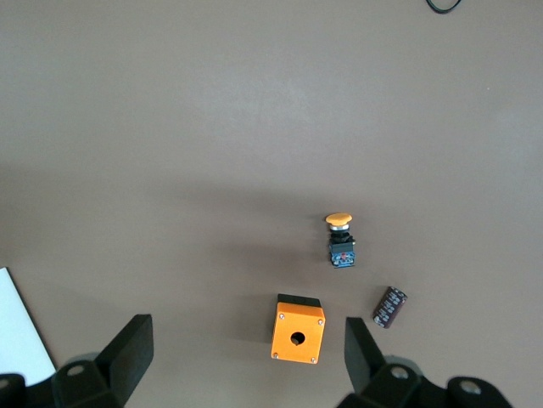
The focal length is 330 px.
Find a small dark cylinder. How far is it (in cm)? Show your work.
Position in the image: (389, 307)
Opposite edges: (378, 325), (399, 290)
Size in pixels = √((399 - 378)² + (325 - 290)²) = 41 px
True size ≈ 6.6 cm
Distance = focal length · true size / size in pixels = 330 · 6.6 / 41 = 53.1 cm
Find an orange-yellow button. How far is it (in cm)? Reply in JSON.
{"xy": [340, 239], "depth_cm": 50.1}
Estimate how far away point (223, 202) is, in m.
0.52
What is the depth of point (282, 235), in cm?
52.8
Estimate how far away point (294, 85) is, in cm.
48.5
